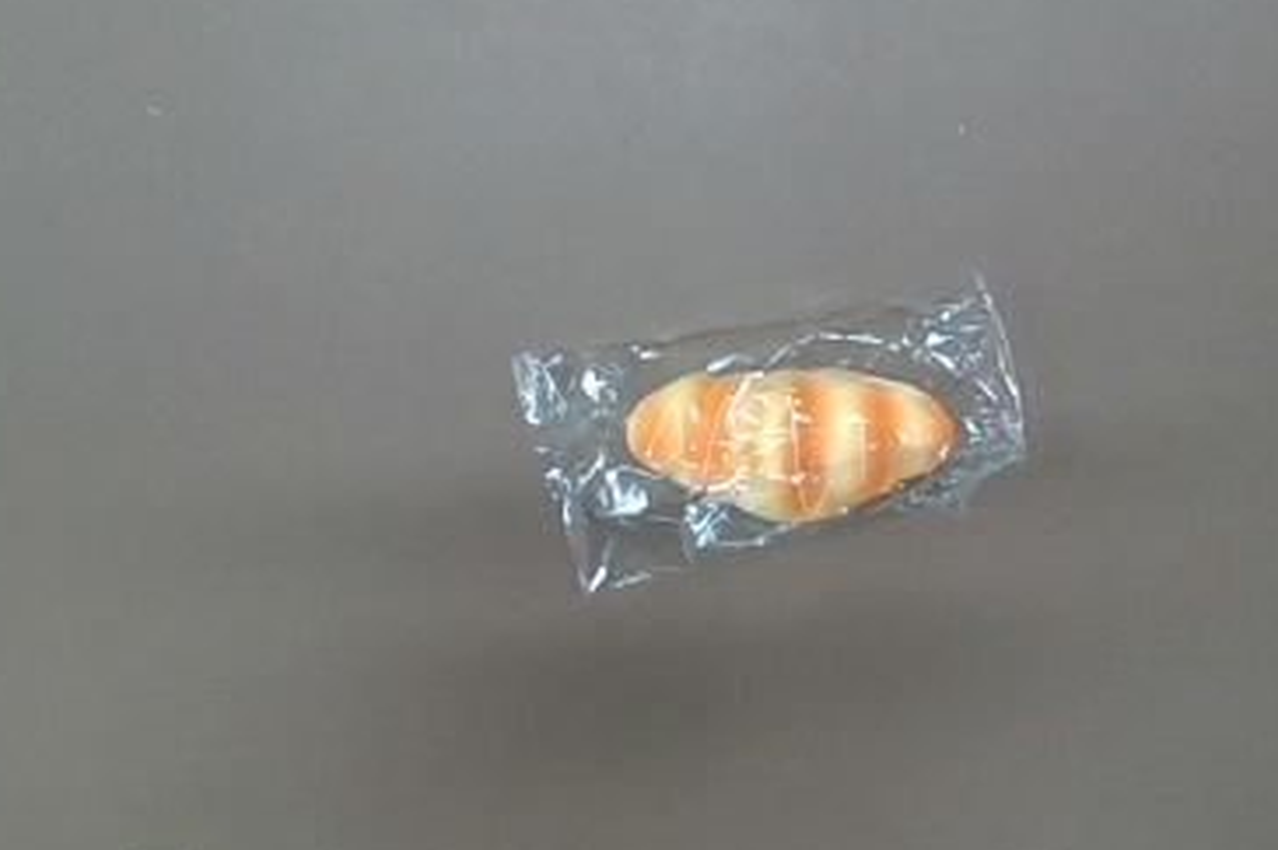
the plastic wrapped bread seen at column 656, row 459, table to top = 2.2cm.
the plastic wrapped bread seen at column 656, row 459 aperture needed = 9.0cm.
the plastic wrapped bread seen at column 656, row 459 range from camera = 57.7cm.
